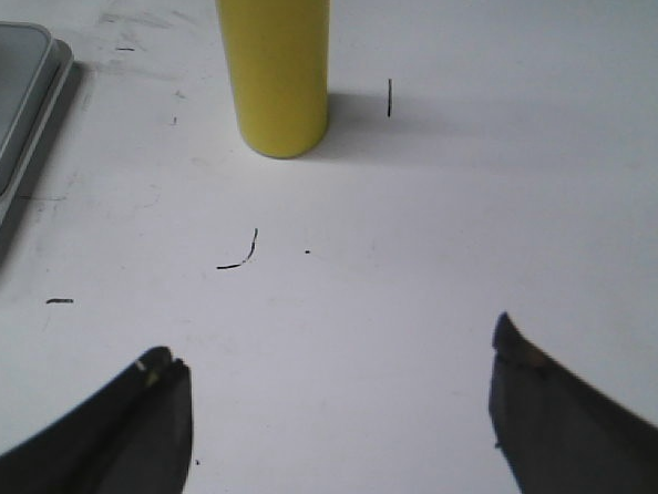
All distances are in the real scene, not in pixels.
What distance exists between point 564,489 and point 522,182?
31.3 cm

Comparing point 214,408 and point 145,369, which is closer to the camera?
point 145,369

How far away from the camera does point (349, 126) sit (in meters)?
0.393

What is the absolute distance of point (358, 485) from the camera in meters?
0.279

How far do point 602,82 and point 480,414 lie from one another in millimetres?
279

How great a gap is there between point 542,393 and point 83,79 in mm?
415

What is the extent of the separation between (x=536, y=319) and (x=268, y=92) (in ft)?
0.680

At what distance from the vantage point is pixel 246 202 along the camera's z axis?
14.17 inches

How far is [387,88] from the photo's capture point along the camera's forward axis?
41.2 centimetres

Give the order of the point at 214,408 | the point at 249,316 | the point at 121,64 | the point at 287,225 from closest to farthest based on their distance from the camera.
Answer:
the point at 214,408
the point at 249,316
the point at 287,225
the point at 121,64

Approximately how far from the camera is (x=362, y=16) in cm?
45.1

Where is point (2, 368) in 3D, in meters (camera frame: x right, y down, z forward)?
(-0.179, 0.067, 0.304)

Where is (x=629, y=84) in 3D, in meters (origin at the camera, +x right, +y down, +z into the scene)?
(0.230, -0.124, 0.418)

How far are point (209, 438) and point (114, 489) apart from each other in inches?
8.56

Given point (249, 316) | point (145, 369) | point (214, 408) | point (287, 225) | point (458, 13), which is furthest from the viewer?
point (458, 13)

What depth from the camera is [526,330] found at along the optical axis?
12.60 inches

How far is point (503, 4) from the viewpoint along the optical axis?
1.511 ft

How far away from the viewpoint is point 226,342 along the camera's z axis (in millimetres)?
313

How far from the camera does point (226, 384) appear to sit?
30.2 cm

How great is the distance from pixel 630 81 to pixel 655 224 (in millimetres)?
130

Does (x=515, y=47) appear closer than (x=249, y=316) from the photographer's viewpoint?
No

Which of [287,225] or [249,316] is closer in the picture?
[249,316]

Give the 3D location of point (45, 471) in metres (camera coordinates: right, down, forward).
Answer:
(-0.036, 0.029, 0.071)
